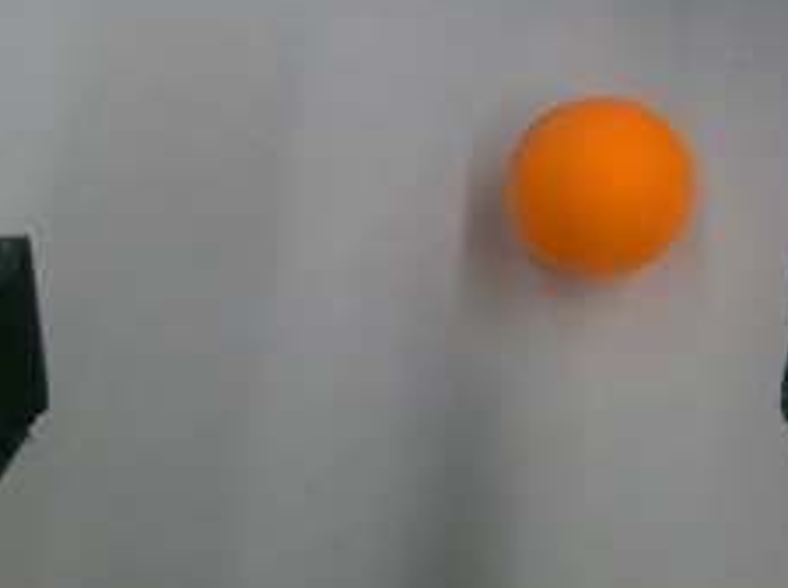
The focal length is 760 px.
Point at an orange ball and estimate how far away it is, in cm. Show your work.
Location: (600, 176)
Edges: (509, 187), (695, 187)
Size in pixels = 695 - 509 = 186 px
Physical size: about 3.8 cm
Distance from the camera = focal length * physical size / size in pixels = 760 * 3.8 / 186 = 15.5 cm
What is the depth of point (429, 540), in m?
0.17
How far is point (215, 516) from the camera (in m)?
0.18
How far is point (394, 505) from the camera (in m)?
0.18
